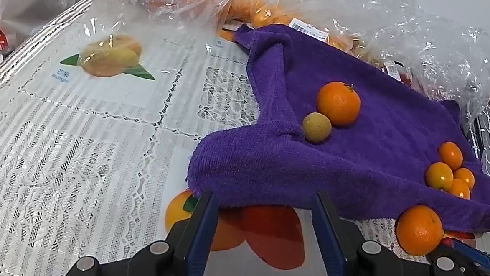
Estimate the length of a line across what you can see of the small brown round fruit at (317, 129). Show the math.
Physical size ~ 2.5 cm
Edge pixels: (313, 112), (321, 142)
Apparent size = sqrt((321 - 313)**2 + (142 - 112)**2) = 31 px
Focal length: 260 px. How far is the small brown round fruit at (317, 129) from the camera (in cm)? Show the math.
Distance = focal length * physical size / apparent size = 260 * 2.5 / 31 = 21.0 cm
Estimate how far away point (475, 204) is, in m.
0.20
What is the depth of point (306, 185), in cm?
15.5
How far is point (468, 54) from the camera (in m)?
0.33
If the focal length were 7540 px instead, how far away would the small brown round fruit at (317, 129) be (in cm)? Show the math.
Distance = focal length * physical size / apparent size = 7540 * 2.5 / 31 = 608.1 cm
